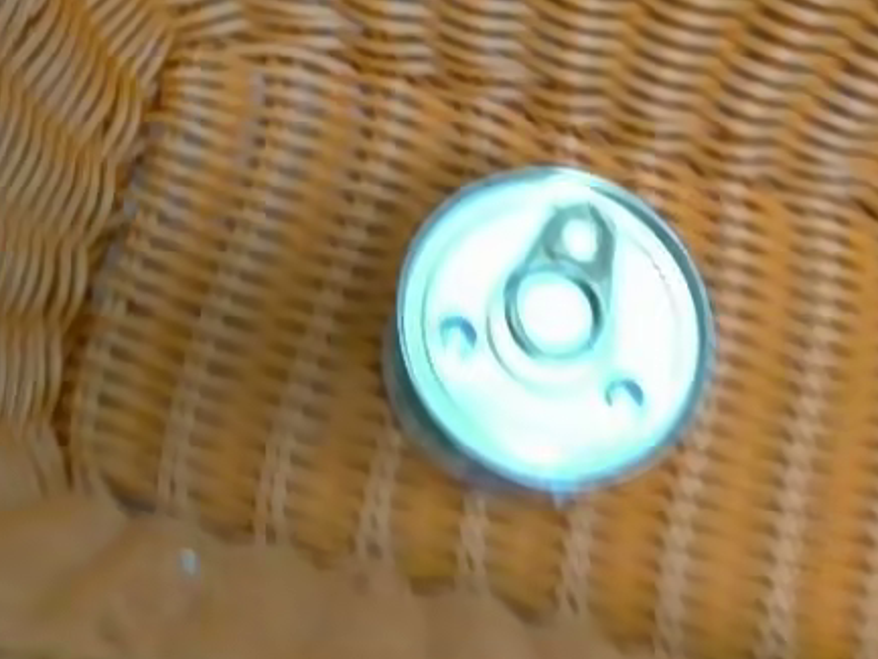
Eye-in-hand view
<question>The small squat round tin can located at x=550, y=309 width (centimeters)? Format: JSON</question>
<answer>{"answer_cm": 6.8}</answer>
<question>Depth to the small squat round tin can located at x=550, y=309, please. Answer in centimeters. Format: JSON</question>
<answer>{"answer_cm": 28.0}</answer>
